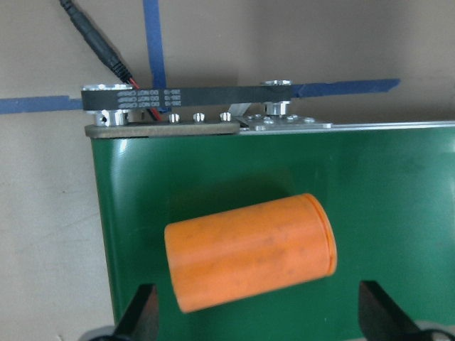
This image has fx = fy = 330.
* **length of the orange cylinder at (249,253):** 8.3 centimeters
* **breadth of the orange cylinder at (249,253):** 4.4 centimeters
